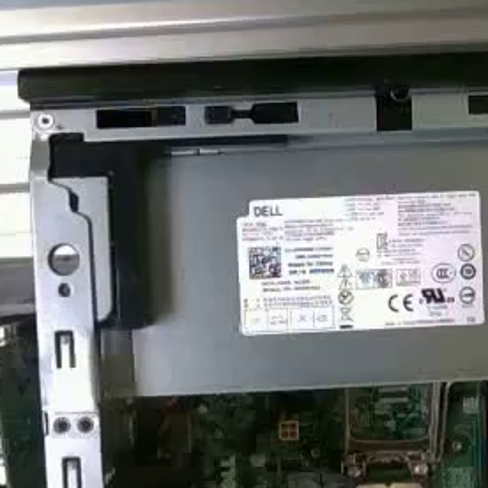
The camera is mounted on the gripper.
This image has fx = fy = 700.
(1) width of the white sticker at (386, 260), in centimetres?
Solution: roughly 4.2 cm
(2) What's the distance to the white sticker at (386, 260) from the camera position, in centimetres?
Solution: It's 22.3 cm away.
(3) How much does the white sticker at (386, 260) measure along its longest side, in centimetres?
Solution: Looks like 7.7 cm.
